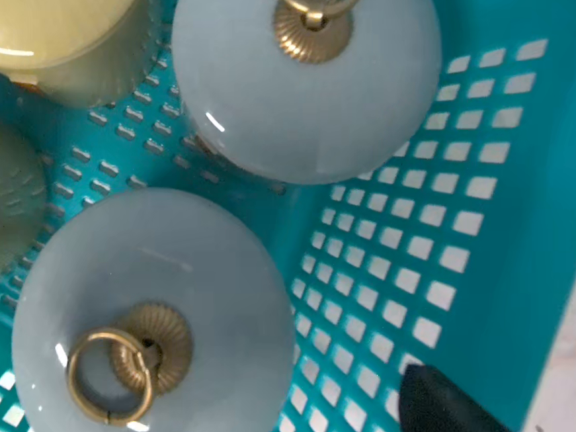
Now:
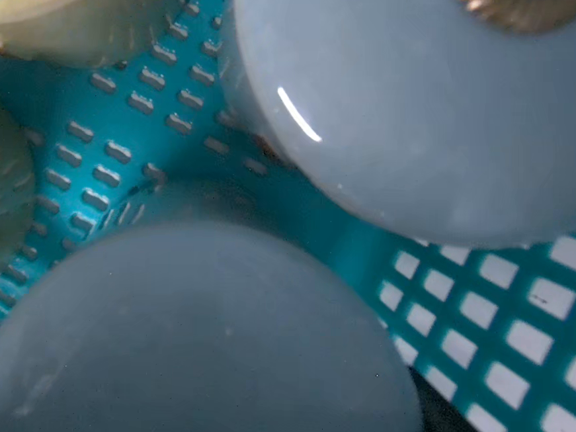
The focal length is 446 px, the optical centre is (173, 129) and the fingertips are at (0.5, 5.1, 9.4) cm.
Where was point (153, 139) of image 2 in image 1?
[134, 159]
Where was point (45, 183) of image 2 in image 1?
[54, 193]
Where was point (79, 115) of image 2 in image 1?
[79, 142]
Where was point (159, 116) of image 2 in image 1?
[139, 141]
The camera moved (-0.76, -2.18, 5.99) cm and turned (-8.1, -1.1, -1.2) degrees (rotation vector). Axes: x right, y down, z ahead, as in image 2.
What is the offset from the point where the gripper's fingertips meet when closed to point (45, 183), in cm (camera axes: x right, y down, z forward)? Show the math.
In image 1: (54, 193)
Lens distortion: small
With the camera's turn undone = (54, 193) rotated by (8.1, 1.1, 1.2) degrees = (64, 127)
Shift in y = 127 - 183 = -56 px
Pixels from centre = 127 - 129 = -2 px
Depth = (focal length * move down - pixels from centre * move ahead) / shift = (446 * (-2.18) - (-2) * 5.99) / (-56) = (-972.28 - (-11.98)) / (-56) = -960.3 / (-56) = 17.1 cm
Right of the camera: about -4.9 cm
Down from the camera: about 1.9 cm
From the fingertips = (right, down, depth) - fingertips = (-4.9, 1.9, 17.1) - (0.5, 5.1, 9.4) = (-5.4, -3.2, 7.7) cm
Would closing now pinch that exact spot? no
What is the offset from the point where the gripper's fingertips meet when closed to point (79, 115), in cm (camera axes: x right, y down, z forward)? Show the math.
In image 1: (79, 142)
Lens distortion: small
With the camera's turn undone = (79, 142) rotated by (8.1, 1.1, 1.2) degrees = (88, 77)
Shift in y = 77 - 115 = -38 px
Pixels from centre = 77 - 129 = -52 px
Depth = (focal length * move down - pixels from centre * move ahead) / shift = (446 * (-2.18) - (-52) * 5.99) / (-38) = (-972.28 - (-311.48)) / (-38) = -660.8 / (-38) = 17.4 cm
Right of the camera = (x - centre x) * depth / focal length = (79 - 173) * 17.4 / 446 = -3.7 cm
Down from the camera = (y - centre y) * depth / focal length = (115 - 129) * 17.4 / 446 = -0.5 cm
From the fingertips = (right, down, depth) - fingertips = (-3.7, -0.5, 17.4) - (0.5, 5.1, 9.4) = (-4.2, -5.6, 8.0) cm
Would closing now pinch that exact spot? no
